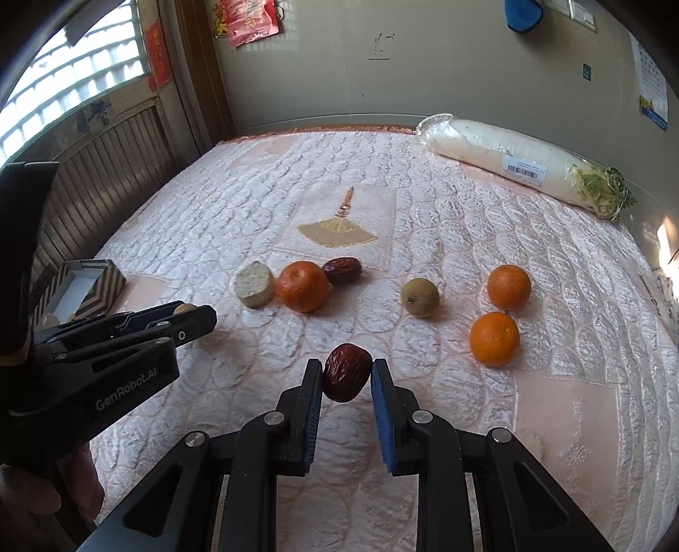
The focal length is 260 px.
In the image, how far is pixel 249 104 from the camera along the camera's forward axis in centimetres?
58.4

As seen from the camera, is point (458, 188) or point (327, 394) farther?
point (458, 188)

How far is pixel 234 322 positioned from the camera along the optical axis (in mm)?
180

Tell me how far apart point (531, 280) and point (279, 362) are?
203mm

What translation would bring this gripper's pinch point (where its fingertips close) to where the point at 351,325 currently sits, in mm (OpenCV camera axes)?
(6, -21, 40)

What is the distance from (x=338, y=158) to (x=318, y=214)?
149 millimetres

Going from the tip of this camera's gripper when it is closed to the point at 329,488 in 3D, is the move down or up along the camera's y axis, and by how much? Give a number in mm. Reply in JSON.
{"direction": "down", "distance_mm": 59}

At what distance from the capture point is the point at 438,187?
26.6 centimetres

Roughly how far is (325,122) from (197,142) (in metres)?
0.378

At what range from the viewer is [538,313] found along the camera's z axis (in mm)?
154

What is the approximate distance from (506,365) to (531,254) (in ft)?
0.402

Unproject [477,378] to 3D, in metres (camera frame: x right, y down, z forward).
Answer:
(0.081, 0.045, 0.136)

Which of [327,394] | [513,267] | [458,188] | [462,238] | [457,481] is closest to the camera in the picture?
[457,481]

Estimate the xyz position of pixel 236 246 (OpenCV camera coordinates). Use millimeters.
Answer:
(-101, -53, 234)

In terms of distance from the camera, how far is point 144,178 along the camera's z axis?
1.504 feet

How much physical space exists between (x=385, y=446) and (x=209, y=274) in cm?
20.9

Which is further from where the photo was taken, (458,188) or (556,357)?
(458,188)

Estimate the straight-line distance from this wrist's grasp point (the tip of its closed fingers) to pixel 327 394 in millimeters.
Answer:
17

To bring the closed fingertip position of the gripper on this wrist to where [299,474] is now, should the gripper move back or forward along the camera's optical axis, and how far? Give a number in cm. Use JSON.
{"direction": "back", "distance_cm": 6.5}

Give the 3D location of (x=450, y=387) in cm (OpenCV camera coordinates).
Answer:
(6.3, 4.9, 13.5)

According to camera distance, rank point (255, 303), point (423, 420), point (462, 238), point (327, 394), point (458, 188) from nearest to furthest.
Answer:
point (423, 420)
point (327, 394)
point (255, 303)
point (462, 238)
point (458, 188)

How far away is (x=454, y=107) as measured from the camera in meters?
0.475

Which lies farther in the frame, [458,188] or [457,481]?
[458,188]

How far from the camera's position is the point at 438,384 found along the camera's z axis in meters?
0.138

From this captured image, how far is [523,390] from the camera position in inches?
4.90

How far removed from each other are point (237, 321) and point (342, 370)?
10.3cm

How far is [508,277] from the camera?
0.145m
